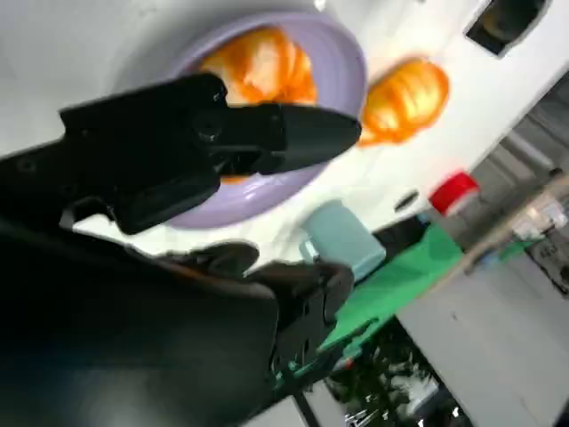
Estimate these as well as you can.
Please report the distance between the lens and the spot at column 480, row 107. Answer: 47.1 centimeters
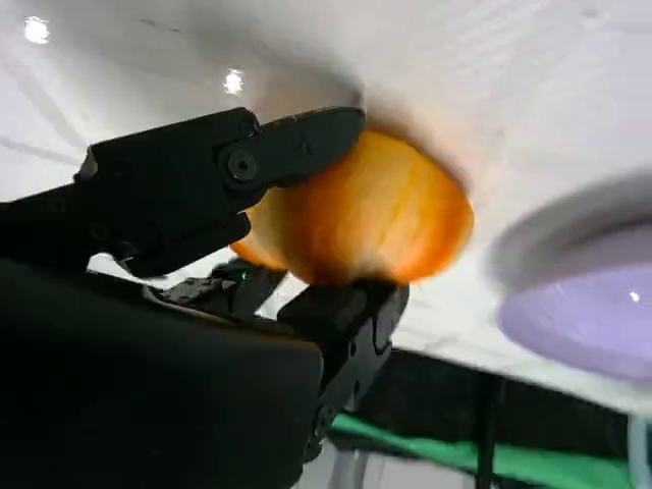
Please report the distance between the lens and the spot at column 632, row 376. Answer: 23.4 centimeters
